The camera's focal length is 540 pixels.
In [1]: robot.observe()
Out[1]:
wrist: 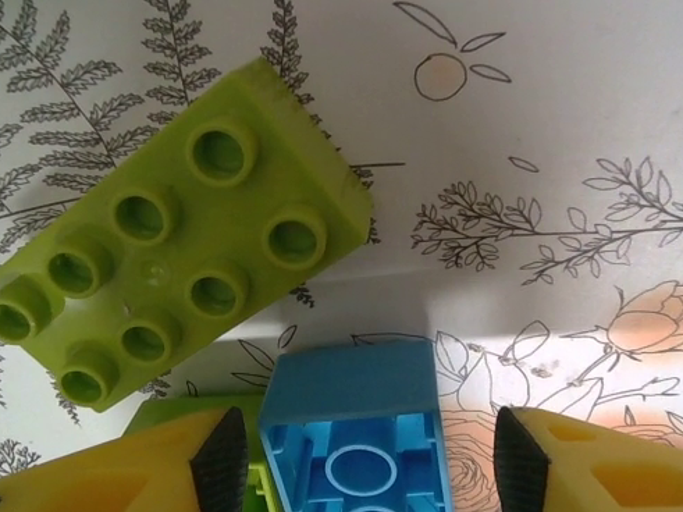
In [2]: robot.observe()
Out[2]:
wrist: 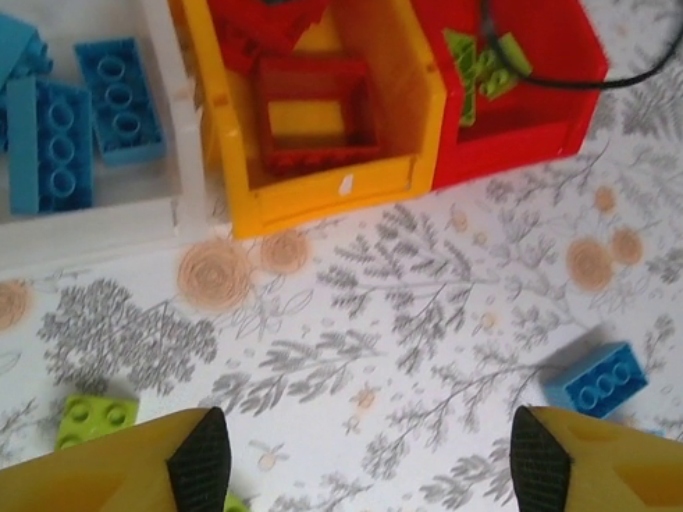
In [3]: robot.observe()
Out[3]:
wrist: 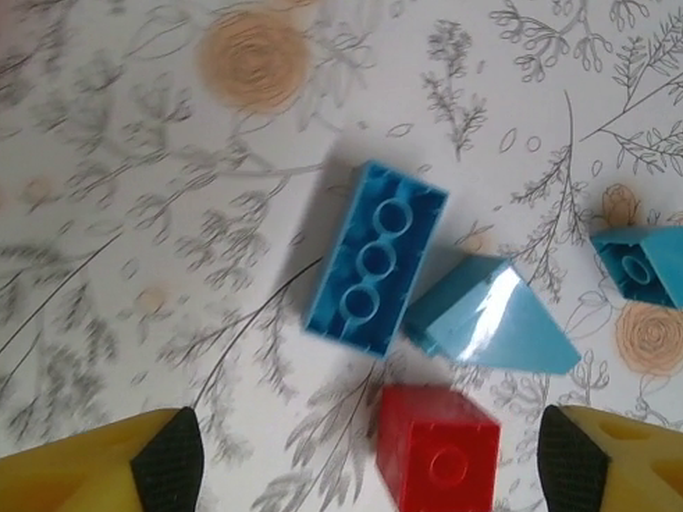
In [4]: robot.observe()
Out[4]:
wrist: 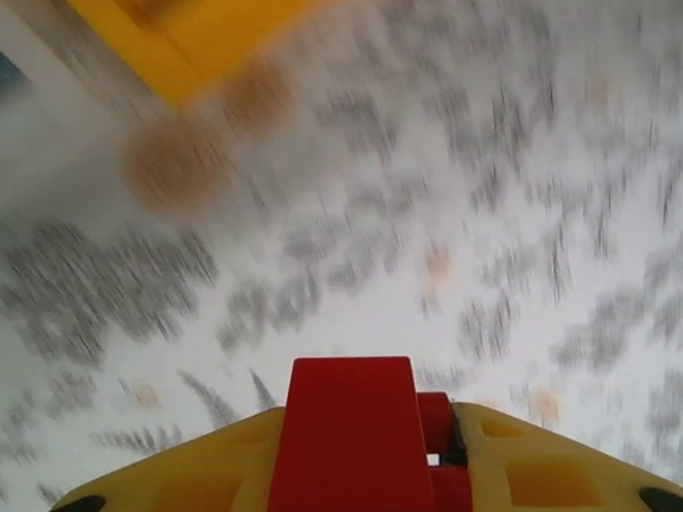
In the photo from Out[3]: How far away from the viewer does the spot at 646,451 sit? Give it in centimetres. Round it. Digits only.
7
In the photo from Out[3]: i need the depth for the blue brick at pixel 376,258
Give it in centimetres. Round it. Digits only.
19
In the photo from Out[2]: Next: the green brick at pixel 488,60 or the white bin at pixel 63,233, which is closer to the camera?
white bin
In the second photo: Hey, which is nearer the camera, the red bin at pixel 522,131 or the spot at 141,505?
spot at 141,505
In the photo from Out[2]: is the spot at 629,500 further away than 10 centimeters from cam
No
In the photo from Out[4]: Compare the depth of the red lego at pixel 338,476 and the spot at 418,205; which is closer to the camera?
red lego at pixel 338,476
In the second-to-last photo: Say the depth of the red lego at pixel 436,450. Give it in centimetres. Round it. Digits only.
18
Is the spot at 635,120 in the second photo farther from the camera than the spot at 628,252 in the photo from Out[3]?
Yes
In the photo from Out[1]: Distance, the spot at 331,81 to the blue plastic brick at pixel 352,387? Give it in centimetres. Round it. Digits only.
5
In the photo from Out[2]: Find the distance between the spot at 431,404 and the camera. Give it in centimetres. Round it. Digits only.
33
